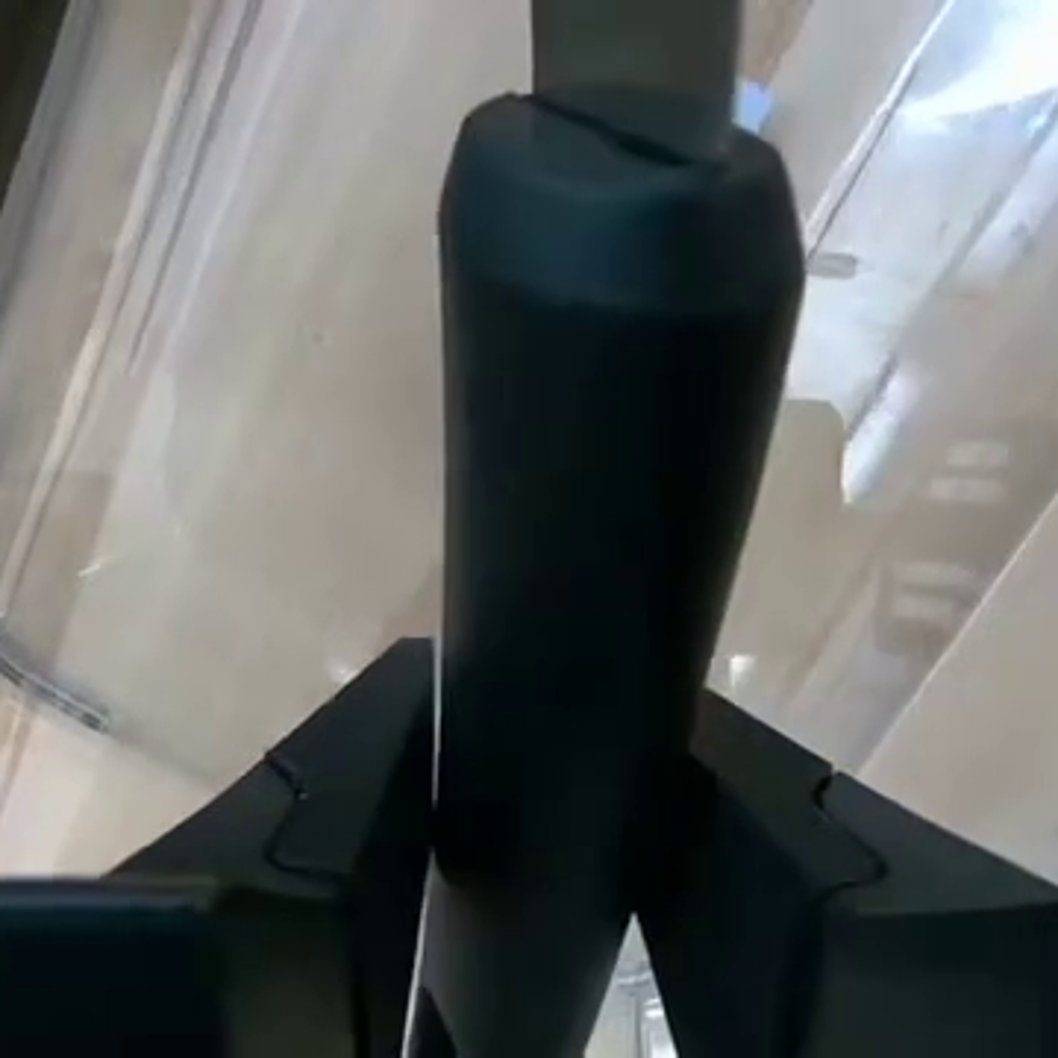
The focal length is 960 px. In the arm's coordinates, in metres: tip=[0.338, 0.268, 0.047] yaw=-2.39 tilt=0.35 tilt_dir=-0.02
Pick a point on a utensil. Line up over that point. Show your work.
Utensil: pixel (606, 530)
Spot straight below the gripper: (523, 703)
Gap right in the image ≈ 0.014 m
Gap up in the image ≈ 0.025 m
Image right, in the arm's axes = (cos(yaw), sin(yaw)) = (cos(-2.39), sin(-2.39)) = (-0.731, -0.683)
Image up, in the arm's axes = (-sin(yaw), cos(yaw)) = (0.683, -0.731)
Move = gap right × image right + gap up × image up = 0.014 × (-0.731, -0.683) + 0.025 × (0.683, -0.731) = (0.007, -0.028) m
New position = tip + move = (0.338, 0.268) + (0.007, -0.028) = (0.345, 0.240) m
Length of the move = √(0.007² + (-0.028)²) = 0.029 m
Lined up before moving (within 0.02 m)? 0.029 ≥ 0.02, so no
